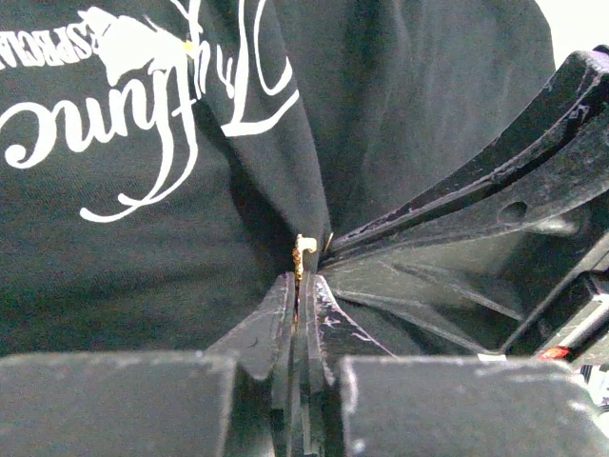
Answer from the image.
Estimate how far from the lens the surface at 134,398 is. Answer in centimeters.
3.1 cm or so.
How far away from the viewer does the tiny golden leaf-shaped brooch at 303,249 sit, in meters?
0.151 m or so.
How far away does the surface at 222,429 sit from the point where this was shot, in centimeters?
Approximately 3.2 cm.
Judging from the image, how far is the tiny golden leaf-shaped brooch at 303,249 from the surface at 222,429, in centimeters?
Around 12.0 cm.
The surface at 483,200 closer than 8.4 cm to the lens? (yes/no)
no
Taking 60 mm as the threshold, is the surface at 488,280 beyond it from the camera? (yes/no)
yes
